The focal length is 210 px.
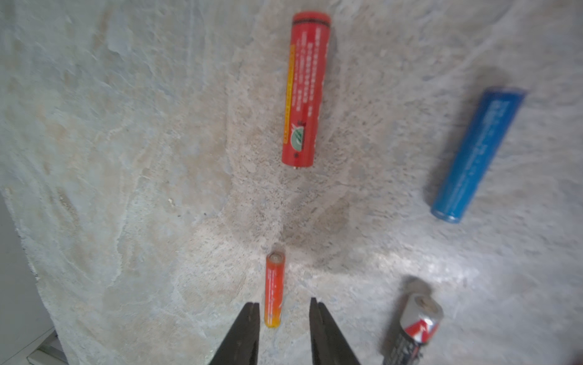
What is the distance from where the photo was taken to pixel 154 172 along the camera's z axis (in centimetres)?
11.7

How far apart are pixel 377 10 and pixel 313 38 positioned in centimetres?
2.3

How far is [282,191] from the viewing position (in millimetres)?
100

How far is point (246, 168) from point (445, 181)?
8.2 cm

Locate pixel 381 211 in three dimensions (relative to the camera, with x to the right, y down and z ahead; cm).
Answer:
(3.9, 1.2, 9.1)

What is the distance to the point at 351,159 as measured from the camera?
0.088 metres

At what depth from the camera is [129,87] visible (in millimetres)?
104

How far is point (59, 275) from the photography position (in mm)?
178

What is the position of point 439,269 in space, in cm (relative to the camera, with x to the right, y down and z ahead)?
(6.5, 3.6, 9.2)

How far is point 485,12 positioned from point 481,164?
4.3cm

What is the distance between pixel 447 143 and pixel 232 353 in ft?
0.321

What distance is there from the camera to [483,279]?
3.49 inches

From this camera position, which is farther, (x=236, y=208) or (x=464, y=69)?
(x=236, y=208)

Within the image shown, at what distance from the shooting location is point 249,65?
0.087 metres

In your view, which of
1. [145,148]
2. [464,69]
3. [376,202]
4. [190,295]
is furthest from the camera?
[190,295]

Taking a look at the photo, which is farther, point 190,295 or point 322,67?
point 190,295

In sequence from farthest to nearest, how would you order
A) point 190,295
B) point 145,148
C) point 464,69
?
point 190,295 → point 145,148 → point 464,69

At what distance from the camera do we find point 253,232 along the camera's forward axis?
0.112 metres

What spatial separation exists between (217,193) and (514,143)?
0.122 metres

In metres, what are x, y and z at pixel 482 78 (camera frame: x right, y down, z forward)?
(0.062, -0.032, 0.070)

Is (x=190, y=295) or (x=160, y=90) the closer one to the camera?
(x=160, y=90)

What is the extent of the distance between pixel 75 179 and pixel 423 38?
20.1cm

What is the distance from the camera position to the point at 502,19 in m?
0.065
